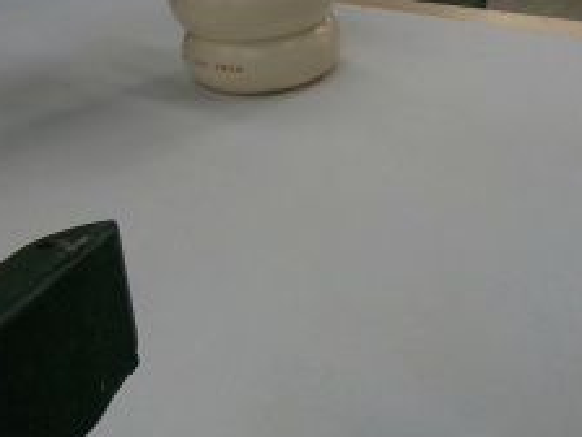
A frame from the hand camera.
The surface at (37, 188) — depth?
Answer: 11.6 in.
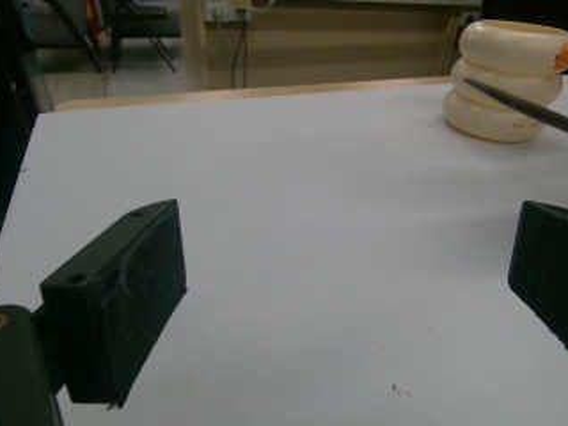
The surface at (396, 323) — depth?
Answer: 7.1 in.
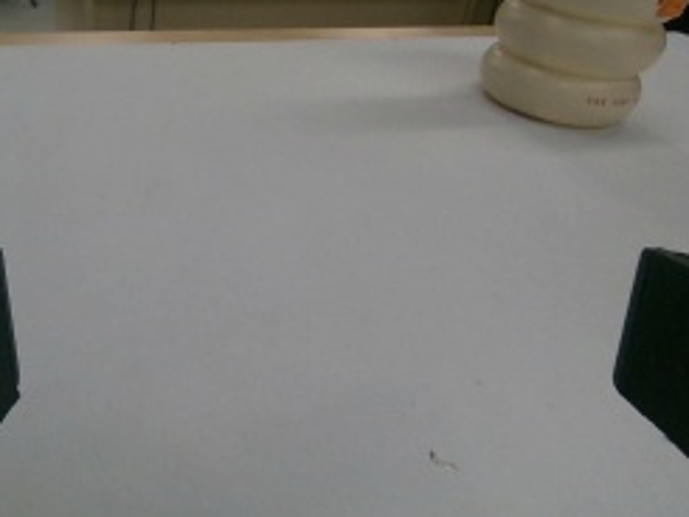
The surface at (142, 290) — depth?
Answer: 8.2 in.
